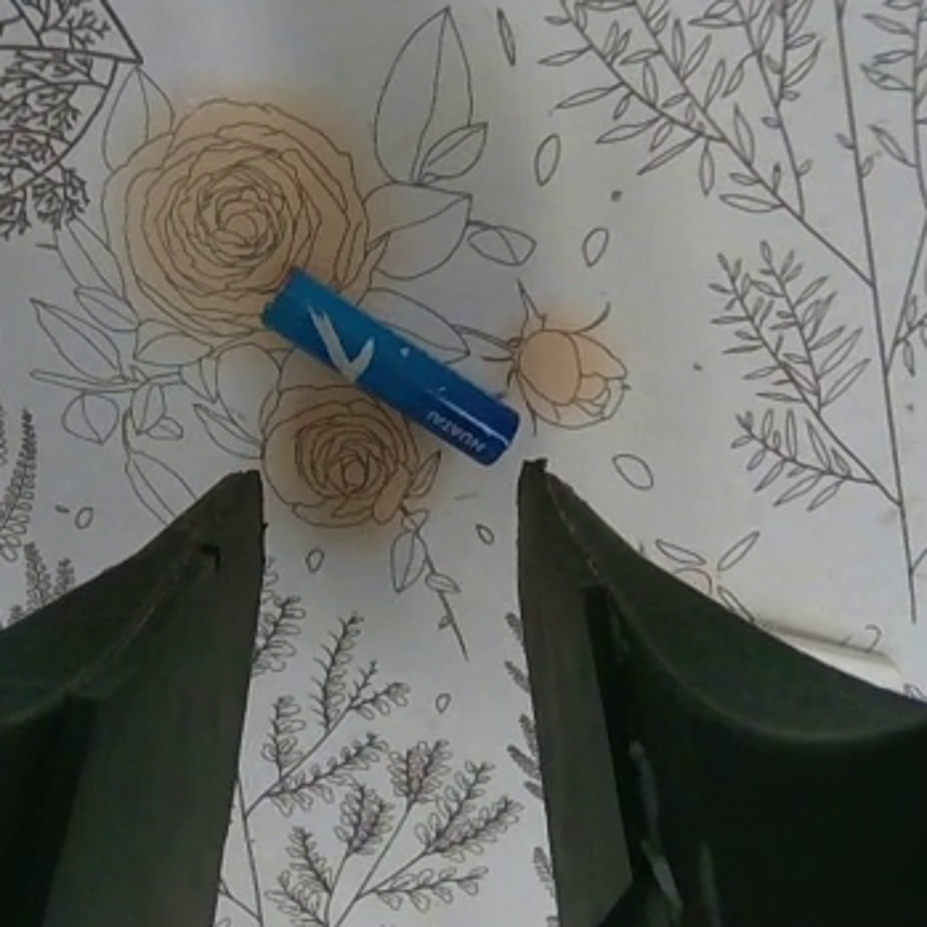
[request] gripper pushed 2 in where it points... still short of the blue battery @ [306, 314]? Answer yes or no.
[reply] no
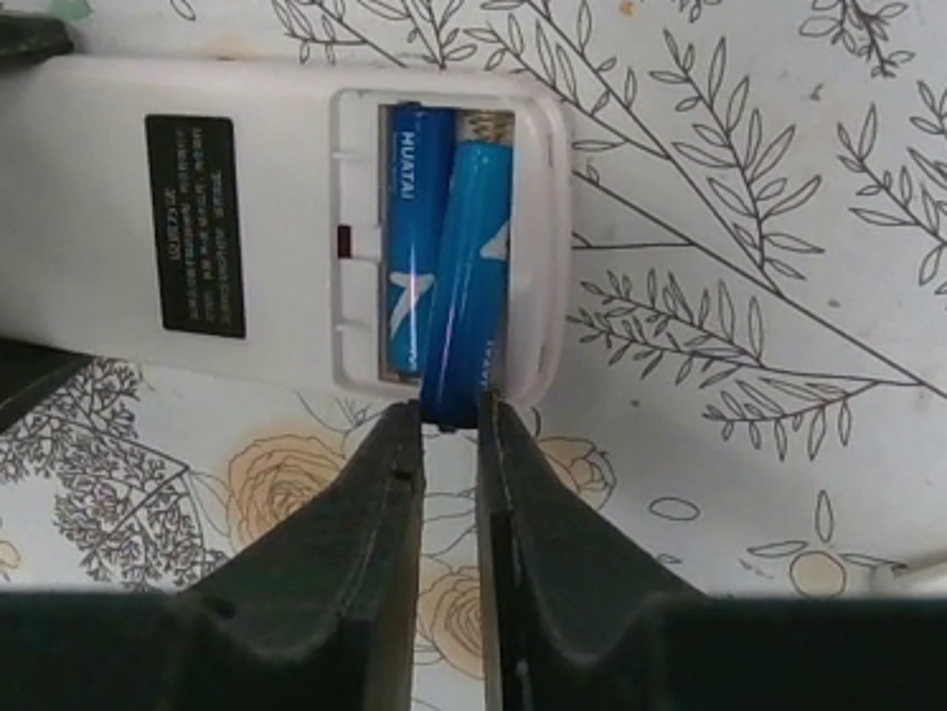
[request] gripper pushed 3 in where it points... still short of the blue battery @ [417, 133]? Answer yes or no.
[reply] no
